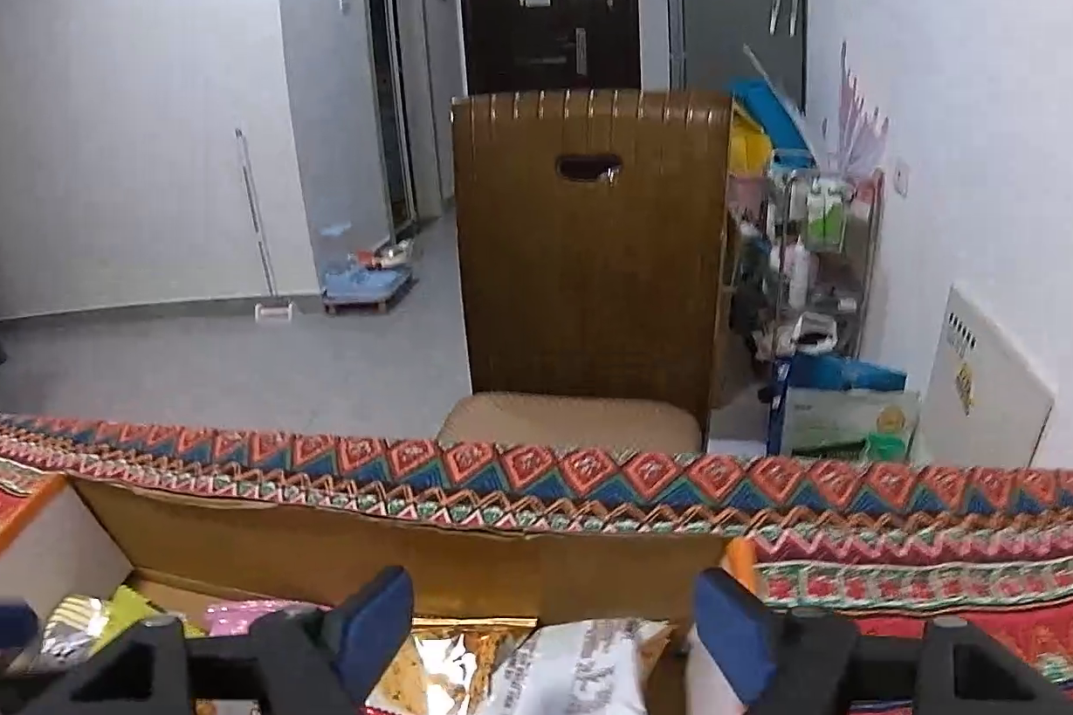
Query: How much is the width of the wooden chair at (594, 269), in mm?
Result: 372 millimeters
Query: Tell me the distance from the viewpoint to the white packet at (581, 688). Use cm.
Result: 19.8 centimeters
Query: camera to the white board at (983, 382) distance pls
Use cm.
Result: 90.8 centimeters
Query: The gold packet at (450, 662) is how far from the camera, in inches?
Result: 9.3 inches
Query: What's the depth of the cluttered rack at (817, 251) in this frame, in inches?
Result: 58.2 inches
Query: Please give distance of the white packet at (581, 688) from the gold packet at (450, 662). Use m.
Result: 0.062 meters
